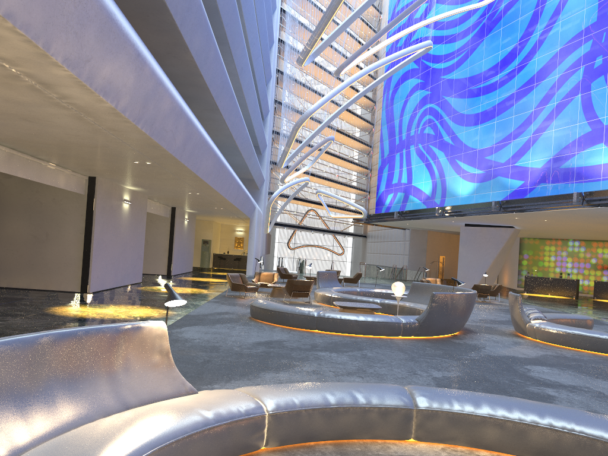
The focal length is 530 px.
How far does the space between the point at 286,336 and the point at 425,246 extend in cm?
3798

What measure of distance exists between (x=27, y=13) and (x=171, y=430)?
3.86m

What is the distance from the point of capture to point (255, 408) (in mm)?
4155

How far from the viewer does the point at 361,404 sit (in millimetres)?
4564

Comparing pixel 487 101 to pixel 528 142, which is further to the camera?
pixel 487 101

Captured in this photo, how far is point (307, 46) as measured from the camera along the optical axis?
18.3 metres

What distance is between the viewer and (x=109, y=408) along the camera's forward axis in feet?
12.3

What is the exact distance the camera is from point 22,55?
5.38 meters

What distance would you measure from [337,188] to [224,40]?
3927 cm

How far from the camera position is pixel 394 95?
3988cm

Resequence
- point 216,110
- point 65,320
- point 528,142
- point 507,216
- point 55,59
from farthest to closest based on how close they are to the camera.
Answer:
point 507,216 > point 528,142 > point 216,110 > point 65,320 > point 55,59

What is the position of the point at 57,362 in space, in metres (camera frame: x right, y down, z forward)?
(-1.66, 0.78, 3.54)

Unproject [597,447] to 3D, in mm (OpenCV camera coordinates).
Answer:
(2280, 1564, 4087)

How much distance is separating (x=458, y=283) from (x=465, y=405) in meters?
7.39

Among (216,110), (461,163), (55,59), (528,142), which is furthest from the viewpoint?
(461,163)

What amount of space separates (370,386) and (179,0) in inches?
332

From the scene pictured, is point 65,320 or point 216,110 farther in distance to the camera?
point 216,110

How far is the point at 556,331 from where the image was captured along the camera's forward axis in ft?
36.4

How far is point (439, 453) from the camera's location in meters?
4.48

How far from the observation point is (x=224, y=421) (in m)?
3.90

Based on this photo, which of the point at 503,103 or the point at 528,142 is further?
the point at 503,103

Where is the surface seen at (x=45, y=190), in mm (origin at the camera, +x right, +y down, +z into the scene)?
(-7594, -1635, 15455)

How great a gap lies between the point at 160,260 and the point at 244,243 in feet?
56.1
